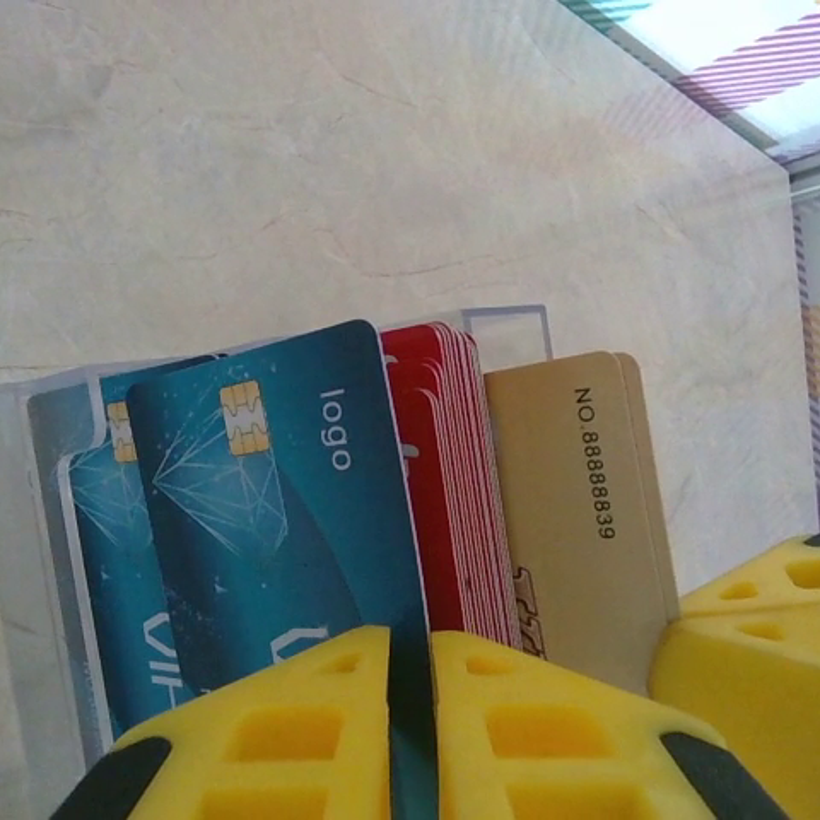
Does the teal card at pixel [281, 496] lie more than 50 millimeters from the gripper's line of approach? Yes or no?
no

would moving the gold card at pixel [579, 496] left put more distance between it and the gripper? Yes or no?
no

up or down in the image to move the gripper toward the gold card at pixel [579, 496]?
up

